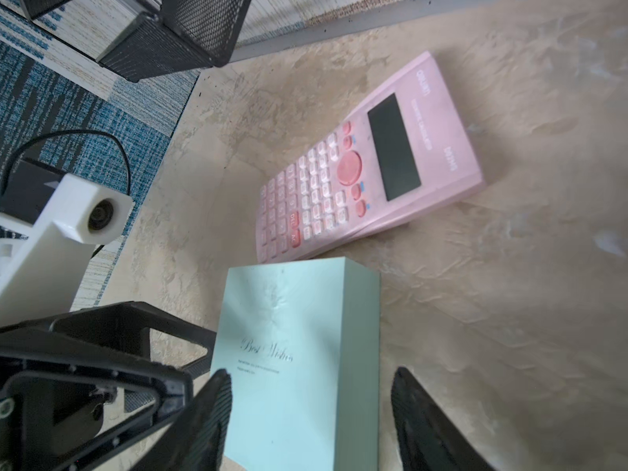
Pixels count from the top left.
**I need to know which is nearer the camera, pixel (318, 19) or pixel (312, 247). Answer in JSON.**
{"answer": "pixel (312, 247)"}

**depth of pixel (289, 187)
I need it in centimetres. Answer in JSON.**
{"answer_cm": 19.9}

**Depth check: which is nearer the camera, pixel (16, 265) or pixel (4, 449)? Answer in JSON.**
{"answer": "pixel (4, 449)"}

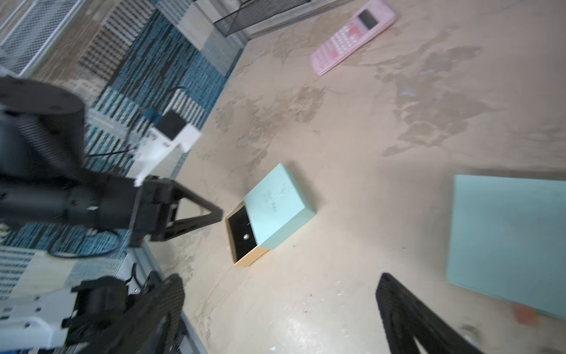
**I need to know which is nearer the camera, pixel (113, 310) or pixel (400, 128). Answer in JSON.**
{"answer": "pixel (400, 128)"}

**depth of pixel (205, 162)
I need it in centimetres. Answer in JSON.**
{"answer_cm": 56.3}

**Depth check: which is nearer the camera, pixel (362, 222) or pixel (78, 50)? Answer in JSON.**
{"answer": "pixel (362, 222)"}

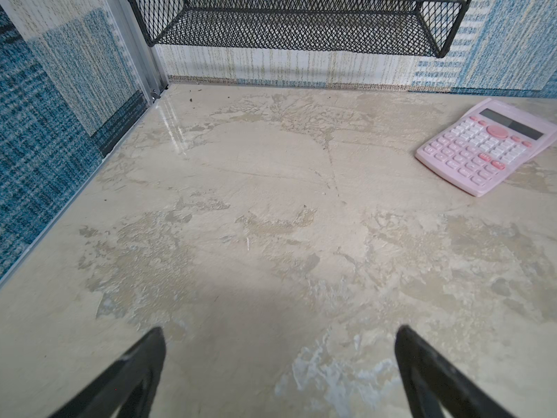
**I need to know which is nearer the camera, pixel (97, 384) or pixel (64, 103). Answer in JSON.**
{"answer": "pixel (97, 384)"}

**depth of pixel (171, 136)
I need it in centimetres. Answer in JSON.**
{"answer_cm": 28.1}

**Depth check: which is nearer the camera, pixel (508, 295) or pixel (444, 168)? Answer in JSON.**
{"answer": "pixel (508, 295)"}

